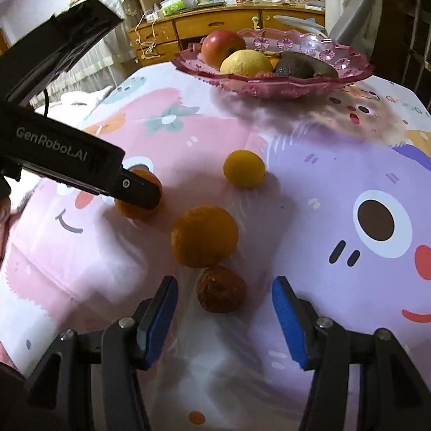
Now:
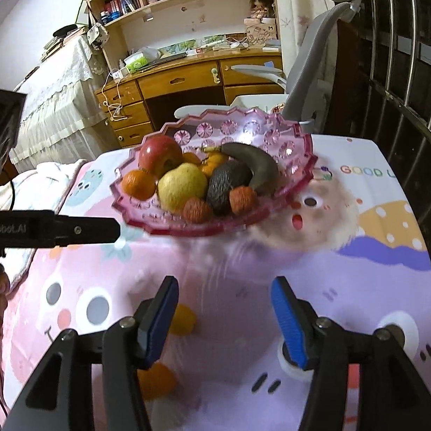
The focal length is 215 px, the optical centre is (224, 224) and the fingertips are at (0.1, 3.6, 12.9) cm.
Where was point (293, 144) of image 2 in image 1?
[348, 61]
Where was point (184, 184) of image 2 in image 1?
[255, 58]
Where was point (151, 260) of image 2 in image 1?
[207, 130]
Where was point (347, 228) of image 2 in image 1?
[398, 136]
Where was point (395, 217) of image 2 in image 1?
out of view
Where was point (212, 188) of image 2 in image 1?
[280, 70]
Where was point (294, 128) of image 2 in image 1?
[350, 49]
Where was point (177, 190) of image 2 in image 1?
[248, 61]
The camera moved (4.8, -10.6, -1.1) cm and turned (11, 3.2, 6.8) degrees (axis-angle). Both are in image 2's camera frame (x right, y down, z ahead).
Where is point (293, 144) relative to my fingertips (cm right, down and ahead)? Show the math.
In image 1: (348, 61)
Lens distortion: too large to triangulate
Depth by eye ≈ 26.9 cm
Right of the camera ≈ 9.5 cm
Down from the camera ≈ -11.0 cm
Offset = (right, down, depth) − fingertips = (9.5, -11.0, 26.9) − (0.1, 3.6, 12.9) = (9.4, -14.6, 14.0) cm
Between the fingers? no
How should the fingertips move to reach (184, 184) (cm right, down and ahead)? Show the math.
In image 1: (255, 58)
Lens distortion: too large to triangulate
Depth by eye ≈ 23.5 cm
Right of the camera ≈ -4.5 cm
Down from the camera ≈ -4.5 cm
Offset = (right, down, depth) − fingertips = (-4.5, -4.5, 23.5) − (0.1, 3.6, 12.9) = (-4.6, -8.1, 10.6) cm
Between the fingers? no
